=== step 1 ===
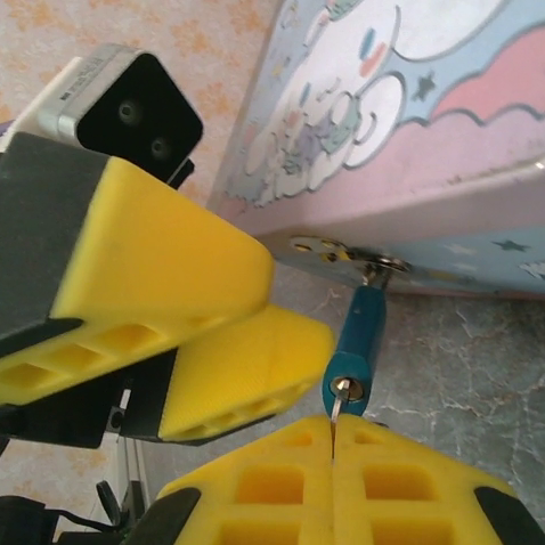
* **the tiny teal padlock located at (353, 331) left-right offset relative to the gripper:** right by 0.004 m
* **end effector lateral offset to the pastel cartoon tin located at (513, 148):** right by 0.024 m
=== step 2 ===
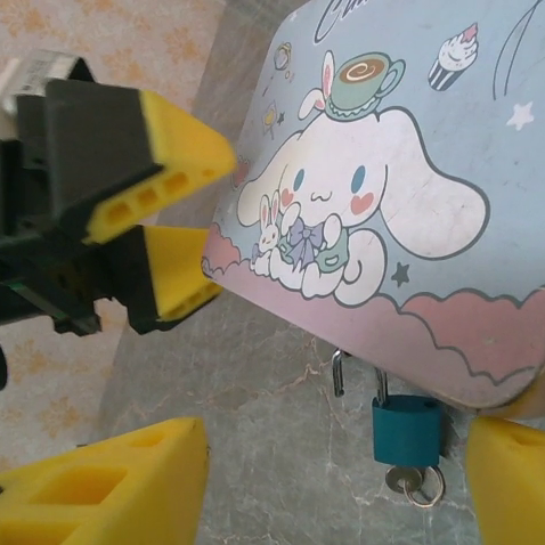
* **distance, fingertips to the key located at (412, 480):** 0.099 m
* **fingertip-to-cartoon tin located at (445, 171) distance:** 0.063 m
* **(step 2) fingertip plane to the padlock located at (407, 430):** 0.048 m
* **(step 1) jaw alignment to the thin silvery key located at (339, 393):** right by 0.001 m, up by 0.002 m
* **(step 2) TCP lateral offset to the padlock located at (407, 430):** right by 0.025 m
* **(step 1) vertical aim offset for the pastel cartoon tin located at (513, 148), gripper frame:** up by 0.061 m
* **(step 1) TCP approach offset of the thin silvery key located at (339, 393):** 0.011 m
